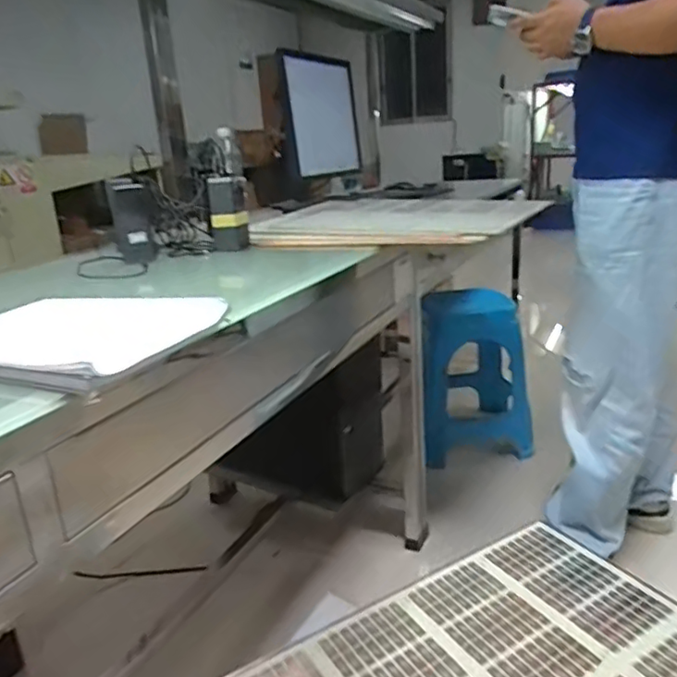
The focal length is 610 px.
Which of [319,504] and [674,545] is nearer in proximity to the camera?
[319,504]

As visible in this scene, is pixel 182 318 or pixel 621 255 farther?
pixel 621 255

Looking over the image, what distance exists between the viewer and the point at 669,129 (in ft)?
3.680

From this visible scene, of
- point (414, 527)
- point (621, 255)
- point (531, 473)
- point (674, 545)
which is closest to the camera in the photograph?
point (621, 255)

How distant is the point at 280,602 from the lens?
4.596ft

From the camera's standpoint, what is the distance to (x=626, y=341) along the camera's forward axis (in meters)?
1.142

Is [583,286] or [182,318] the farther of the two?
[583,286]

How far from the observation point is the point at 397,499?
1.449 m

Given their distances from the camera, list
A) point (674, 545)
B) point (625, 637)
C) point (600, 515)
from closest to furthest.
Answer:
1. point (625, 637)
2. point (600, 515)
3. point (674, 545)

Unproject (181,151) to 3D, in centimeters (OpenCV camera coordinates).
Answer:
(-39.6, -47.3, 154.5)

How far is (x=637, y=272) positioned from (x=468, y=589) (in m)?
0.706

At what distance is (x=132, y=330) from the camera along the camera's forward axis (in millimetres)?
835

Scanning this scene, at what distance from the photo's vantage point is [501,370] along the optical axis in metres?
2.039

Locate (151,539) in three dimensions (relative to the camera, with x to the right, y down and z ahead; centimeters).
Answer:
(-47.1, 50.6, 154.0)

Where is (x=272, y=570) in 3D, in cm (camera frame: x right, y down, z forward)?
(-15.3, 53.7, 141.8)

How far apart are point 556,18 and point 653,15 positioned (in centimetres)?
16.0

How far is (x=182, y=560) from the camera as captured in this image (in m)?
1.573

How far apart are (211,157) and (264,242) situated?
0.389 metres

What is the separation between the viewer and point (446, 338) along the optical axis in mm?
1812

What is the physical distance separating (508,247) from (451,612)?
6.496ft

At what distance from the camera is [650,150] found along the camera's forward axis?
1155mm

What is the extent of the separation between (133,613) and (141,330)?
0.798m

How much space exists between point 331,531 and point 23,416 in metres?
1.084
